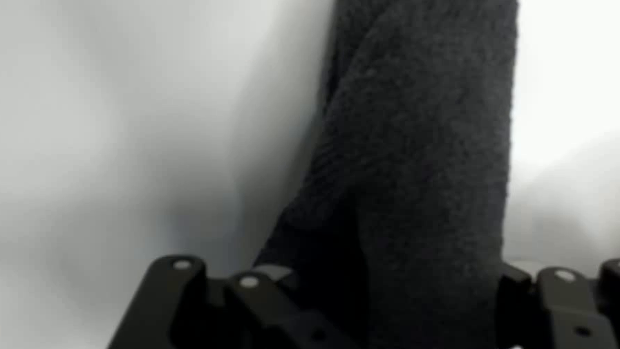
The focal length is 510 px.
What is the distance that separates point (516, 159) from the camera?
0.554 feet

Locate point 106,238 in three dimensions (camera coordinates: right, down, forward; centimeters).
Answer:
(-7.3, 2.3, 18.0)

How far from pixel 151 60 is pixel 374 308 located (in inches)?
4.22

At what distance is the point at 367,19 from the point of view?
0.14 metres

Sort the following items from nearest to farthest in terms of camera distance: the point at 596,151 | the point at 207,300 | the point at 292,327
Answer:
the point at 292,327 → the point at 207,300 → the point at 596,151

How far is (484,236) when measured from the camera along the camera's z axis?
0.13 meters

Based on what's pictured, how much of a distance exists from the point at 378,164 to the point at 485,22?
1.71 inches

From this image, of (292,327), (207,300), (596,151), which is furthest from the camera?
(596,151)

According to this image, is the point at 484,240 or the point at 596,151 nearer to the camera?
the point at 484,240

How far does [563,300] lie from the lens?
11.2 centimetres

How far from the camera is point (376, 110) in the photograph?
0.431 feet

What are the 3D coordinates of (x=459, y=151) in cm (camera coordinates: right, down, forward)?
(3.7, -0.6, 12.9)

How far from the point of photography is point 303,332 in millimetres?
94

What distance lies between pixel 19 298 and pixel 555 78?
0.20 metres

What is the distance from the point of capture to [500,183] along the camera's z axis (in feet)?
0.43

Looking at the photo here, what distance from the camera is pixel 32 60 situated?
0.17 m

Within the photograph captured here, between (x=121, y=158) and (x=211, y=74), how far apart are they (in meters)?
0.04

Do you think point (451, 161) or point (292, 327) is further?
point (451, 161)

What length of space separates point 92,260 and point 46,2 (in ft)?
0.29

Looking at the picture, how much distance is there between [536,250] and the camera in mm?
174

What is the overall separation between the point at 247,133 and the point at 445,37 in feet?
0.24

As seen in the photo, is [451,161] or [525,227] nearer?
[451,161]

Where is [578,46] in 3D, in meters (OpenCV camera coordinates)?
(0.083, -0.040, 0.162)
